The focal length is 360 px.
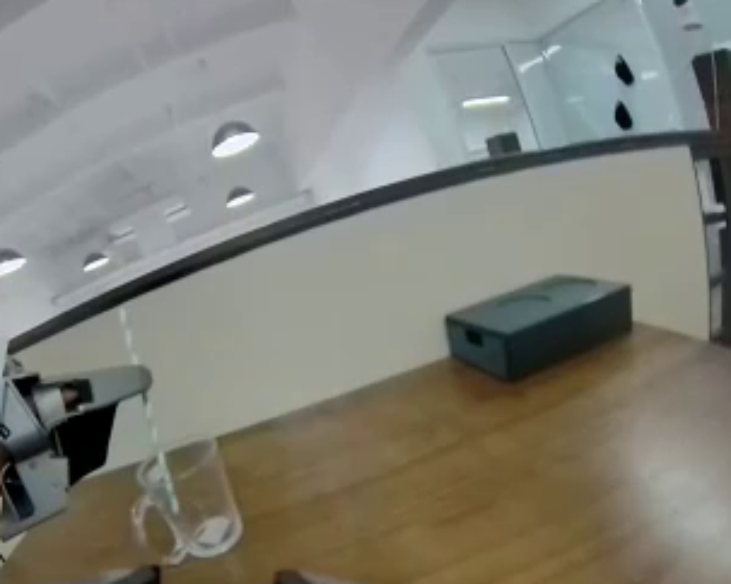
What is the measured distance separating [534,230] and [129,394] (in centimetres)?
66.9

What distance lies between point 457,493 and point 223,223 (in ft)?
19.490

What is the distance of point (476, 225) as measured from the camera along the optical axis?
0.633m

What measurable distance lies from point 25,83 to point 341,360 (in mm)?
4152

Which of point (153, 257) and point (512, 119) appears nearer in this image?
point (512, 119)

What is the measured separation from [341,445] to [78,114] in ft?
15.498

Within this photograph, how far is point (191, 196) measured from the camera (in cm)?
546.0

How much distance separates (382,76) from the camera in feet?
12.508

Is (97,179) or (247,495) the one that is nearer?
(247,495)

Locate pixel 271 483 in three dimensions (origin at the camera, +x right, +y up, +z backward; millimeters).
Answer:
(-95, -214, -364)

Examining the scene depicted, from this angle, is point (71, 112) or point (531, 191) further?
point (71, 112)

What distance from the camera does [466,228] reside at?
0.628m

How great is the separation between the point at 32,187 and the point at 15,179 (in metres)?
0.312

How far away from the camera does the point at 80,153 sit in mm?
3671

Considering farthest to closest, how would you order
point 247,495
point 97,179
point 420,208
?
1. point 97,179
2. point 420,208
3. point 247,495

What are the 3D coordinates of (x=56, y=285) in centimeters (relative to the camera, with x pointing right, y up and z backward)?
(-485.6, 38.3, -455.7)

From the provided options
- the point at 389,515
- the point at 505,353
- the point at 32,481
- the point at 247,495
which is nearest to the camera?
the point at 32,481

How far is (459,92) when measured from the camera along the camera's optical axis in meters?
3.733

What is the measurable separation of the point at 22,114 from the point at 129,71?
122.4 cm

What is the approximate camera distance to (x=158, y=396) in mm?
480

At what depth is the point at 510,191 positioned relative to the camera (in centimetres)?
65.4

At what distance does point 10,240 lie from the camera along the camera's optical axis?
358.7cm

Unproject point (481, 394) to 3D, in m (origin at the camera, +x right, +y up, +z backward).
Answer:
(0.152, -0.123, -0.477)
